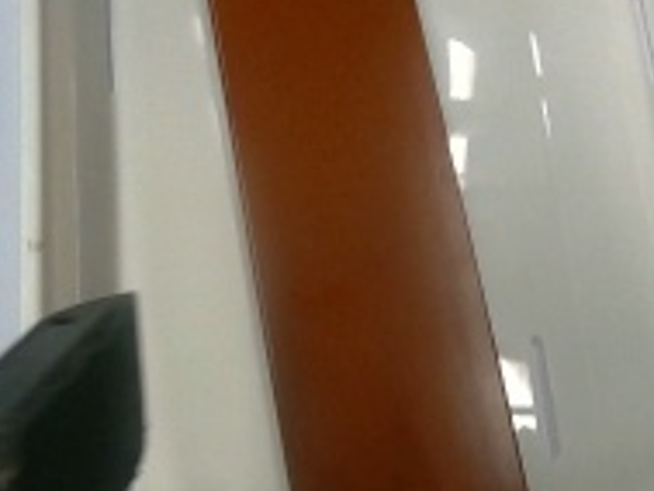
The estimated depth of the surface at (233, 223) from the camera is 8.6 in.
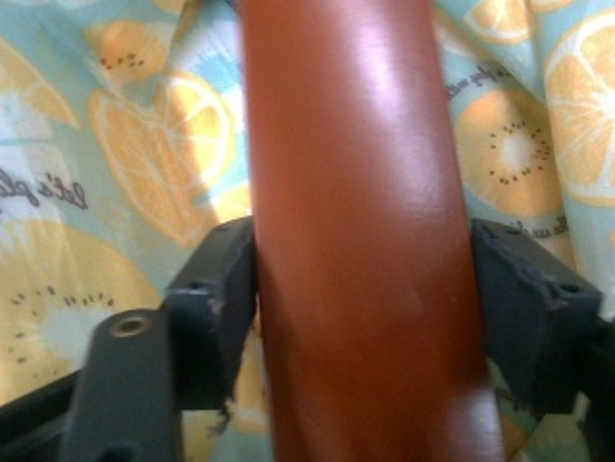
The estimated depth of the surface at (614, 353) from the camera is 2.3 in.
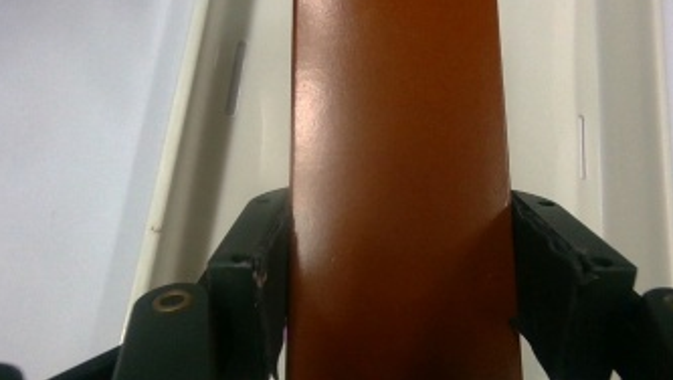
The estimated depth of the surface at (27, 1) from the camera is 7.2 in.
